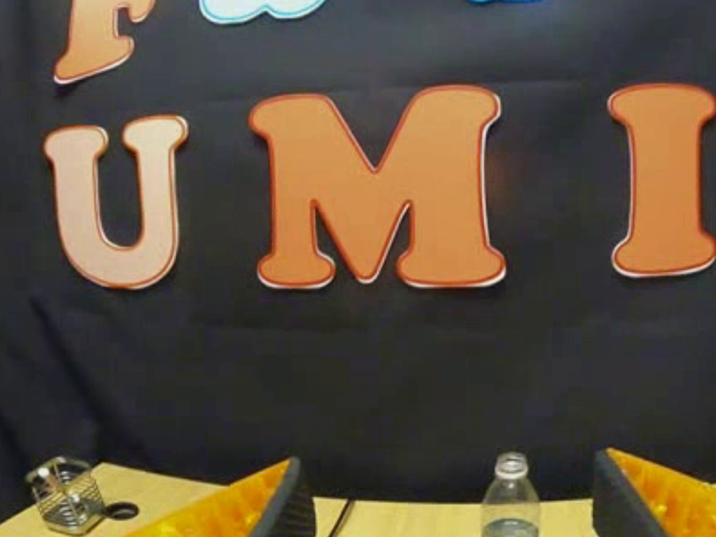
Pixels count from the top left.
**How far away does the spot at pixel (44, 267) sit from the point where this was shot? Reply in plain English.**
Seen from the camera, the spot at pixel (44, 267) lies at a depth of 967 mm.

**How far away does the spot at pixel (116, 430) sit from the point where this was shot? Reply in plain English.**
Seen from the camera, the spot at pixel (116, 430) lies at a depth of 965 mm.

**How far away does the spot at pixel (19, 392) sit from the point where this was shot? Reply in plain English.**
Seen from the camera, the spot at pixel (19, 392) lies at a depth of 1010 mm.

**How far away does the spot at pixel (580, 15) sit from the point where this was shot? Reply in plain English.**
Seen from the camera, the spot at pixel (580, 15) lies at a depth of 674 mm.

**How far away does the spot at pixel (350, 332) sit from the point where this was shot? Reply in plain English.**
Seen from the camera, the spot at pixel (350, 332) lies at a depth of 823 mm.

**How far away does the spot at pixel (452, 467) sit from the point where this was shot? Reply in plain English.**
Seen from the camera, the spot at pixel (452, 467) lies at a depth of 816 mm.

